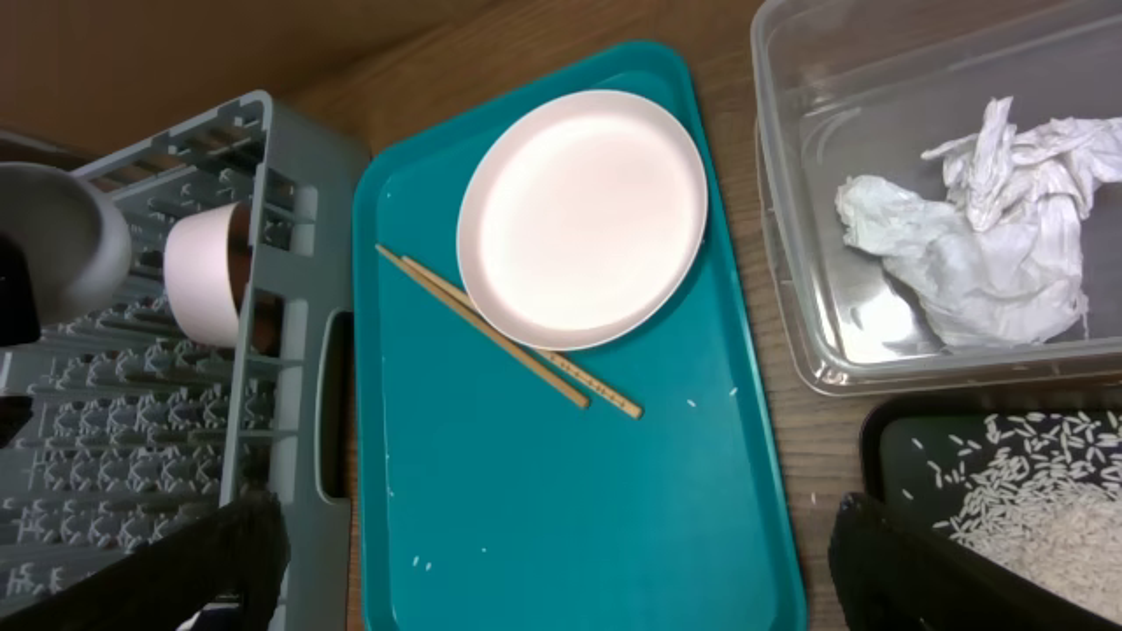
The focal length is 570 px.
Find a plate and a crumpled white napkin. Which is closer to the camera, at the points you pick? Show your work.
Plate: pixel (582, 218), depth ≈ 40.6 cm
Crumpled white napkin: pixel (982, 230), depth ≈ 26.8 cm
Compare the depths: 26.8 < 40.6
Answer: crumpled white napkin
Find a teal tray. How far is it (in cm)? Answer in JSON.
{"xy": [528, 528], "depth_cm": 38.0}
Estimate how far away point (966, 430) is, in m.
0.284
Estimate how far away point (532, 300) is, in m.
0.410
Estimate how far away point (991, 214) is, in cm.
26.7
